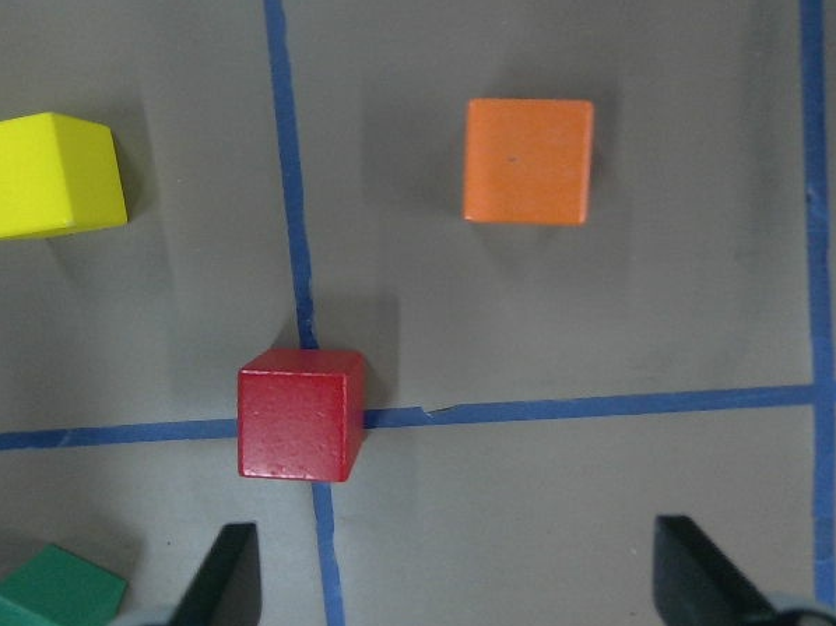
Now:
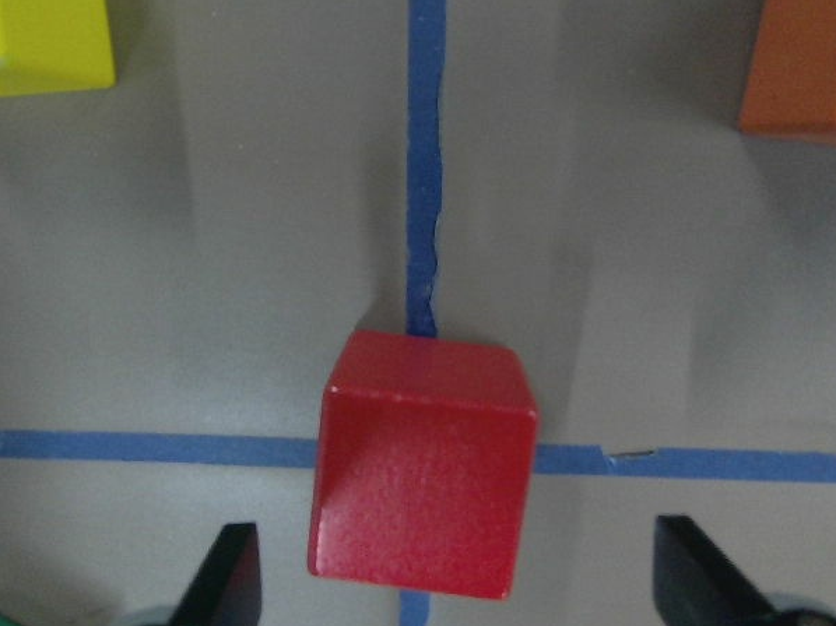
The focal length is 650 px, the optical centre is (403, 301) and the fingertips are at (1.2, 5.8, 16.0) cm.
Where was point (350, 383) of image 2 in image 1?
[252, 367]
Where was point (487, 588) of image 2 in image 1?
[337, 475]
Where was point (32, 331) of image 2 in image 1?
[86, 367]
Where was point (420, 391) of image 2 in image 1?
[287, 369]
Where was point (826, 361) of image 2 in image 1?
[541, 343]
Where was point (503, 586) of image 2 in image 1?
[347, 474]
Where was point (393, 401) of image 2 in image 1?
[272, 375]
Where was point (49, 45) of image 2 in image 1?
[92, 209]
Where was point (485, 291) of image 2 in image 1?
[342, 320]
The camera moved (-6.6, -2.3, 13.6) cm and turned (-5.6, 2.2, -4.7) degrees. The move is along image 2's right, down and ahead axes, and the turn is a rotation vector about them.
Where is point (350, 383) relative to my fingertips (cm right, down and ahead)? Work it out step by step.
Match in image 1: (252, 367)
Lens distortion: small
With the camera's turn undone = (252, 367) rotated by (5.6, -2.2, 4.7) degrees = (224, 290)
Disparity in x = 224 − 350 = -126 px
Pixels from centre = 224 − 403 = -179 px
Depth = (focal length × move right − pixels from centre × move ahead) / disparity = (650 × (-6.6) − (-179) × 13.6) / (-126) = (-4290 − (-2434.4)) / (-126) = -1855.6 / (-126) = 14.7 cm
Right of the camera = (x − centre x) × depth / focal length = (350 − 403) × 14.7 / 650 = -1.2 cm
Down from the camera = (y − centre y) × depth / focal length = (383 − 301) × 14.7 / 650 = 1.9 cm
From the fingertips = (right, down, depth) − fingertips = (-1.2, 1.9, 14.7) − (1.2, 5.8, 16.0) = (-2.4, -3.9, -1.3) cm
Would closing now pinch that exact spot? no
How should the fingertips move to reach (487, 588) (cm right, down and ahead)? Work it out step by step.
Match in image 1: (337, 475)
Lens distortion: small
With the camera's turn undone = (337, 475) rotated by (5.6, -2.2, 4.7) degrees = (302, 402)
Disparity in y = 402 − 588 = -186 px
Pixels from centre = 402 − 301 = 101 px
Depth = (focal length × move down − pixels from centre × move ahead) / disparity = (650 × (-2.3) − 101 × 13.6) / (-186) = (-1495 − 1373.6) / (-186) = -2868.6 / (-186) = 15.4 cm
Right of the camera = (x − centre x) × depth / focal length = (487 − 403) × 15.4 / 650 = 2.0 cm
Down from the camera = (y − centre y) × depth / focal length = (588 − 301) × 15.4 / 650 = 6.8 cm
From the fingertips = (right, down, depth) − fingertips = (2.0, 6.8, 15.4) − (1.2, 5.8, 16.0) = (0.8, 1.0, -0.6) cm
Would closing now pinch that exact spot? maybe
